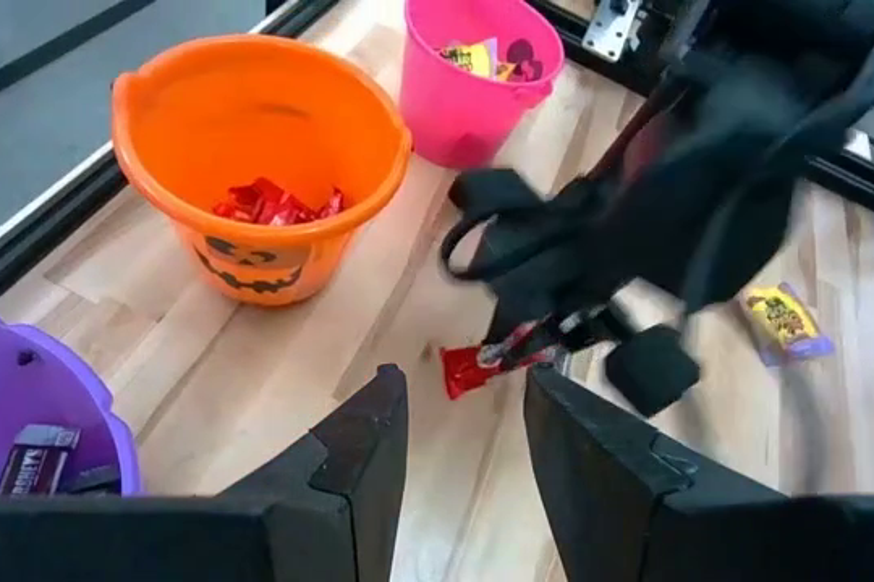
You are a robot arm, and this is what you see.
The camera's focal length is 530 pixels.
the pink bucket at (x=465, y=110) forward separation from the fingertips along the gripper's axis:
0.379 m.
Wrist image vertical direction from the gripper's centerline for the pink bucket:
Up.
